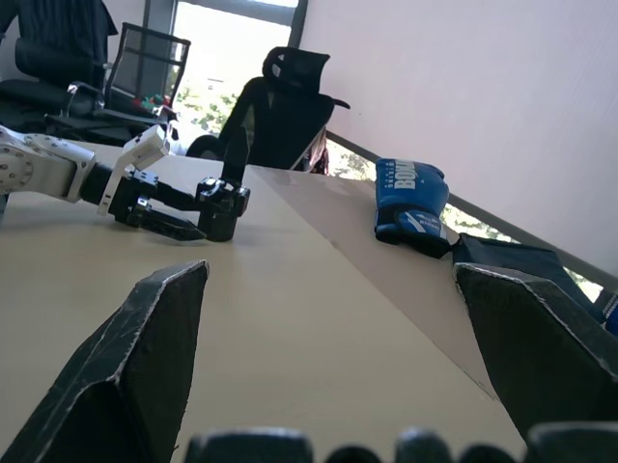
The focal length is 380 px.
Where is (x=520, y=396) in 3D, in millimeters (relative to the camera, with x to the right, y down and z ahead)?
(43, 35, 77)

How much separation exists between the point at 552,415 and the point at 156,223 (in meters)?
0.429

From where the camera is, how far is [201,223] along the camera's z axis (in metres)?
0.462

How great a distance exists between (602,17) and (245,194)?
0.893 meters

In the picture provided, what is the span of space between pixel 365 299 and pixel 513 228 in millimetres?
594

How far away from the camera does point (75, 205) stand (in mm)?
448

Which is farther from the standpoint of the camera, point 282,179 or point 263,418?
point 282,179

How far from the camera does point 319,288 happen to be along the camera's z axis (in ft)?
1.455

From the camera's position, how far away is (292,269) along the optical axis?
46.6cm

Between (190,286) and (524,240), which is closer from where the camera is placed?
(190,286)

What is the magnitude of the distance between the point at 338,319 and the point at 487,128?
0.819 m

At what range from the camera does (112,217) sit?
0.452 metres

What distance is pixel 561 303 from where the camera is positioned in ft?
0.231

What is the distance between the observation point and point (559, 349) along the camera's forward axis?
0.217 feet

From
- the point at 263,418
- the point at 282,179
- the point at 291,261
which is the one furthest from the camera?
the point at 282,179

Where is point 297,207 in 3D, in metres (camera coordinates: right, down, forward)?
(-0.024, -0.035, 0.684)

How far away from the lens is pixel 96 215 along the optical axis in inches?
17.47

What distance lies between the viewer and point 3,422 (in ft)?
0.689

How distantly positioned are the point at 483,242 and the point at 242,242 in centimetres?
43.7

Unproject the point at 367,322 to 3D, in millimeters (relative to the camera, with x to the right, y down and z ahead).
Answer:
(61, 104, 409)

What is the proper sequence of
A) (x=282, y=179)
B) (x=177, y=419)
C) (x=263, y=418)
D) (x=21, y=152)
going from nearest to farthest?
(x=177, y=419) → (x=263, y=418) → (x=21, y=152) → (x=282, y=179)

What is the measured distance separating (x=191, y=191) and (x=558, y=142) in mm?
802
